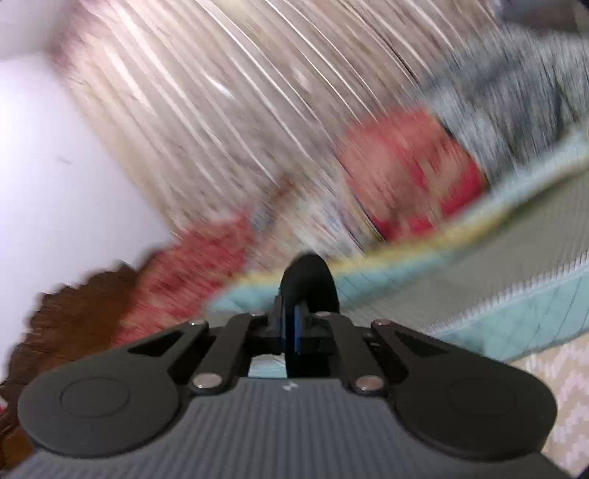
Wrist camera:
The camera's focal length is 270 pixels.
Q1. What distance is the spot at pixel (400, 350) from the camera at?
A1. The camera is separated from the spot at pixel (400, 350) by 2.6 in.

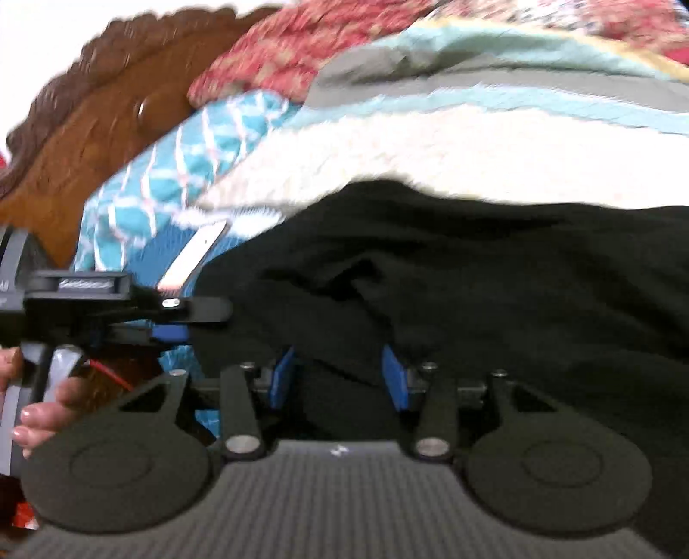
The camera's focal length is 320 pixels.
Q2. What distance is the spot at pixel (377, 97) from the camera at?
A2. The camera is separated from the spot at pixel (377, 97) by 23.0 in.

